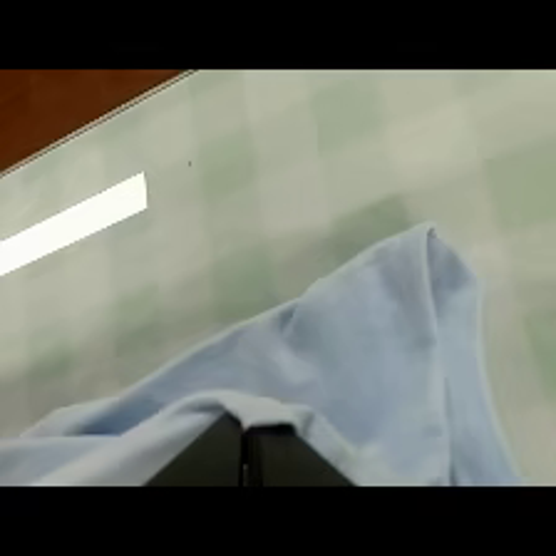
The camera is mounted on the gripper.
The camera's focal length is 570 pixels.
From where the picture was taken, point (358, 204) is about 312 mm away.
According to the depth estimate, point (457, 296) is 273 mm from the camera.
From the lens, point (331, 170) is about 326 mm away.
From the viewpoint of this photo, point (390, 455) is 260 mm away.
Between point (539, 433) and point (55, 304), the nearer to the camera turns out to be point (539, 433).
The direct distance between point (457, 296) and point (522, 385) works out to 50 mm.
